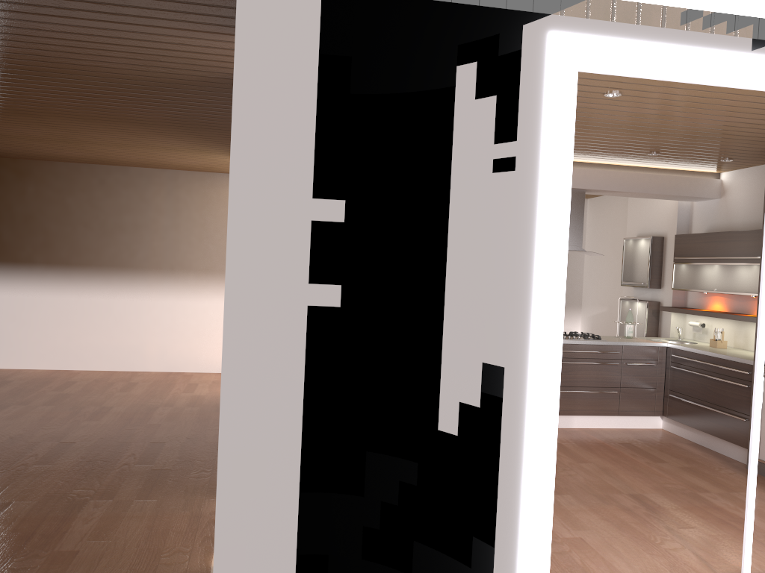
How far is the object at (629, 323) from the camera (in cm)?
713.6
